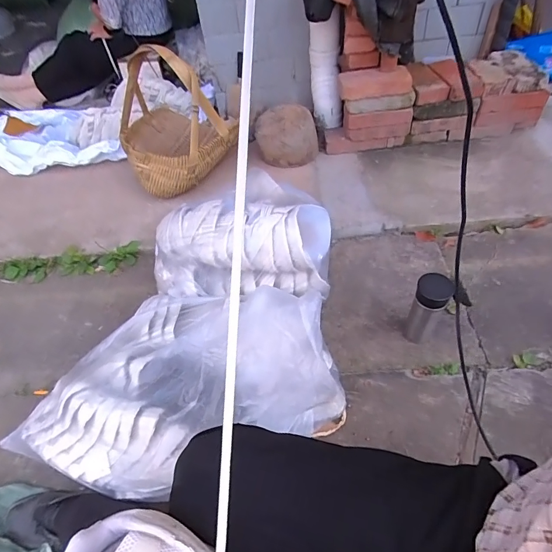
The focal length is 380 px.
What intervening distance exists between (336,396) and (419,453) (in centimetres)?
20.8

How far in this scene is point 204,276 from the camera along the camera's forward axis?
930mm

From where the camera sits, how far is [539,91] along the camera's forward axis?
1.35m

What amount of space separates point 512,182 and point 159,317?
1272 mm

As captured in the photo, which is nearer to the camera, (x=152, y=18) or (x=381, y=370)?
(x=381, y=370)

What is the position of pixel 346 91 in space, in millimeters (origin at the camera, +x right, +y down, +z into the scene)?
(255, -664, 1348)

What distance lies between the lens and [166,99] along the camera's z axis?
1.67 meters

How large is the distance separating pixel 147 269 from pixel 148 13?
4.112 ft

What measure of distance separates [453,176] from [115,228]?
119.8cm

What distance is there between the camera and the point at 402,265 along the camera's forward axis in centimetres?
114.6

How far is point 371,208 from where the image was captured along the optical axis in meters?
1.32

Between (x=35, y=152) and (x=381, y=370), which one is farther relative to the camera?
(x=35, y=152)

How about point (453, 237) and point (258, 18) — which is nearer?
point (453, 237)

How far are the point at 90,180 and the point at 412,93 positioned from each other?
1.26m

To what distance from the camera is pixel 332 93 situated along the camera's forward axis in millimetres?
1493

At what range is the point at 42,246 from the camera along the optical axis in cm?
127.8

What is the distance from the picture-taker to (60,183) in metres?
1.49

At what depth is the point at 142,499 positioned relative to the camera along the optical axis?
0.67m

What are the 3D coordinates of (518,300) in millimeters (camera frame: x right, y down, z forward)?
(655, 67, 1015)

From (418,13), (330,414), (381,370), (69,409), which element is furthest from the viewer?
(418,13)

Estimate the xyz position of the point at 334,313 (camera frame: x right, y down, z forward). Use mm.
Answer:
(163, 104, 1051)

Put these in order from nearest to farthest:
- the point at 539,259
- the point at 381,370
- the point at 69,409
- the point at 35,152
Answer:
the point at 69,409
the point at 381,370
the point at 539,259
the point at 35,152

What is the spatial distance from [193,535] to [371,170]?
1.34 m
